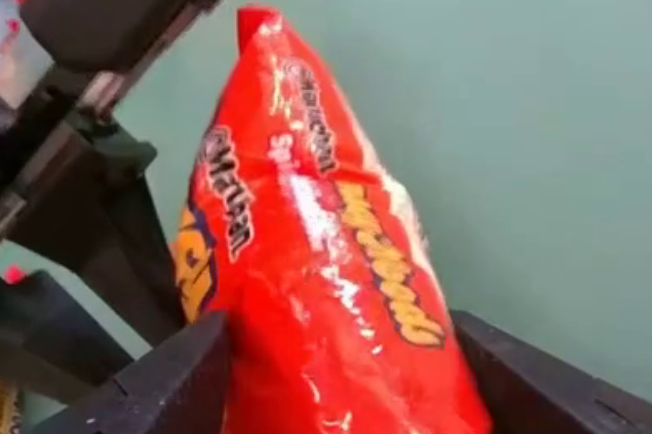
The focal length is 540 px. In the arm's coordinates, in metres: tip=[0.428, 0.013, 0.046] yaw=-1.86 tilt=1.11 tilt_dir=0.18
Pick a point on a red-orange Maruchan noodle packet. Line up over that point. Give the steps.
Red-orange Maruchan noodle packet: pixel (325, 285)
Where the gripper would land: (351, 339)
Gap right in the image ≈ 0.007 m, after correcting for the viewing angle (in raw pixels, the point is left of the landing spot)
Gap up in the image ≈ 0.003 m
Image right, in the arm's axes = (cos(yaw), sin(yaw)) = (cos(-1.86), sin(-1.86)) = (-0.285, -0.958)
Image up, in the arm's axes = (-sin(yaw), cos(yaw)) = (0.958, -0.285)
Move = gap right · image right + gap up · image up = 0.007 · (-0.285, -0.958) + 0.003 · (0.958, -0.285) = (0.001, -0.008) m
Goal = tip + move = (0.428, 0.013) + (0.001, -0.008) = (0.429, 0.005) m
Length of the move = √(0.001² + (-0.008)²) = 0.008 m
Lined up already (within 0.02 m)? 0.008 < 0.02, so yes
